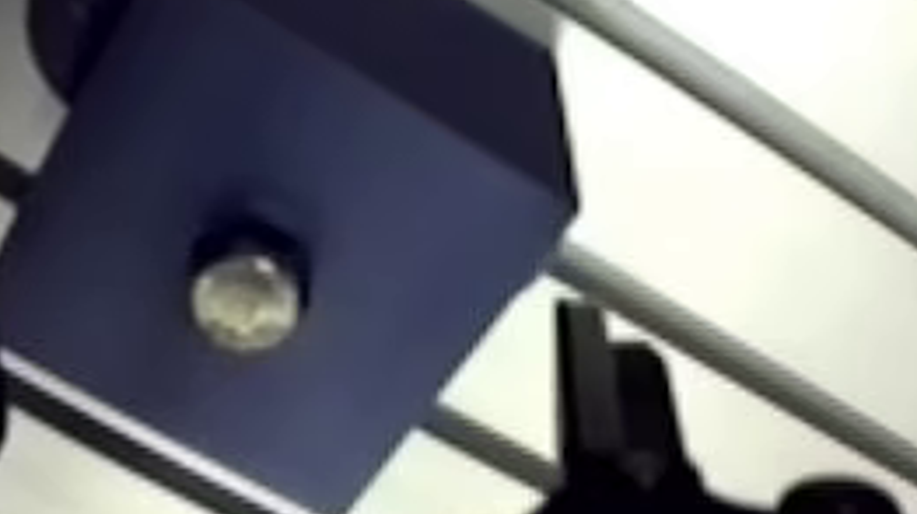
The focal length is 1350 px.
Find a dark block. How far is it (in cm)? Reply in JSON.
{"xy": [313, 99], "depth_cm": 19.6}
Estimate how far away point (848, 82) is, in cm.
27.0
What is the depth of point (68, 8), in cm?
24.7
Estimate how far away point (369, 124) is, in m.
0.198
